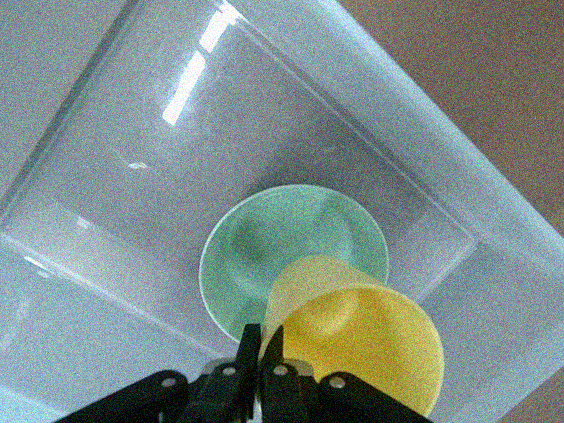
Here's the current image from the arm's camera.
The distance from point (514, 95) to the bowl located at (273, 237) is eight inches.
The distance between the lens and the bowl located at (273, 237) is nine inches.
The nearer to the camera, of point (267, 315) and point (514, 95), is point (267, 315).
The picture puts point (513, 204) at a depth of six inches.
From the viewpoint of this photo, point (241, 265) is ten inches away.
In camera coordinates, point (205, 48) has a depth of eight inches.
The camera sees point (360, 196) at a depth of ten inches.
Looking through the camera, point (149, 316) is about eleven inches away.
